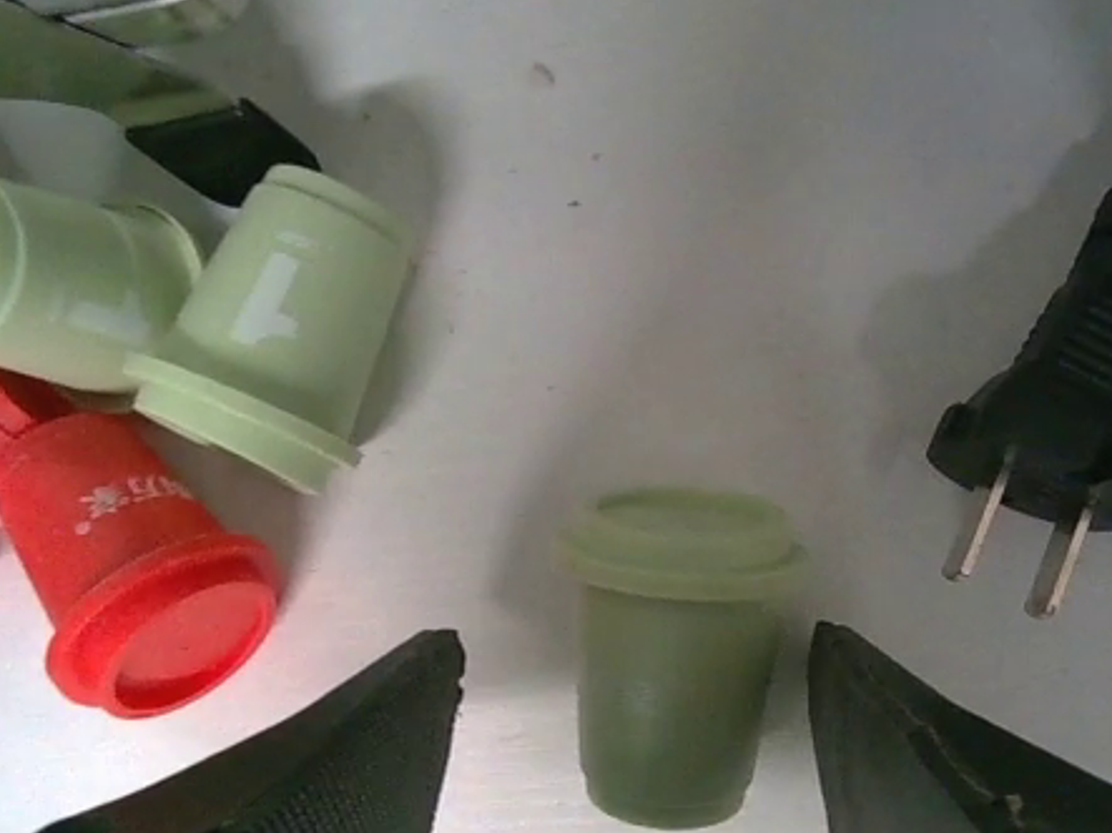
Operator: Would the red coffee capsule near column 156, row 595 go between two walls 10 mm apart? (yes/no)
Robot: no
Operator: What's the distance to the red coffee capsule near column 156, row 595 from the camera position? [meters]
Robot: The depth is 0.141 m.
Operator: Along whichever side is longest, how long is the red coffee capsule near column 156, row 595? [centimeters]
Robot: I'd say 4.8 cm.
